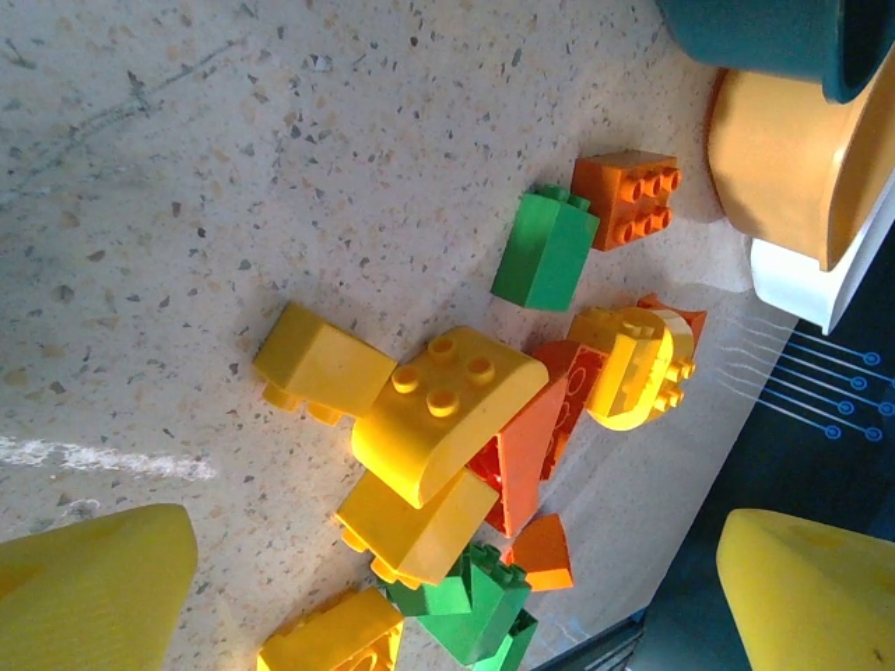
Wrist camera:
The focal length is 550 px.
Estimate the straight-line distance from the gripper tips to the orange brick at pixel (625, 185). Give it in centimeters. Round it. Digits only.
15
In which direction and by how much should the end effector translate sideways to align with the green brick at pixel (554, 229)? Give it in centimeters. Round it.
3 right
How much reach is still needed along the approach axis to get level with the green brick at pixel (554, 229)? Give it in centimeters. Round it. Digits only.
11
